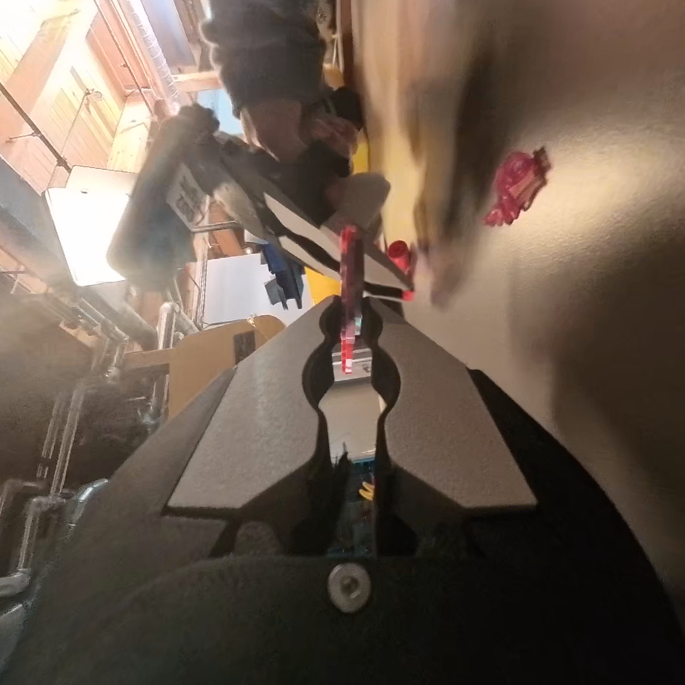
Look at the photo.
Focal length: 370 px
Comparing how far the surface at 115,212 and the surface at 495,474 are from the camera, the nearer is the surface at 495,474.
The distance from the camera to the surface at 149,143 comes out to 4866mm.
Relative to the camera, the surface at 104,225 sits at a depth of 879mm.
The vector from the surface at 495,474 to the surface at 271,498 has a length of 42mm.
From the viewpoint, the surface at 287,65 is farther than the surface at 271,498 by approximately 153mm.
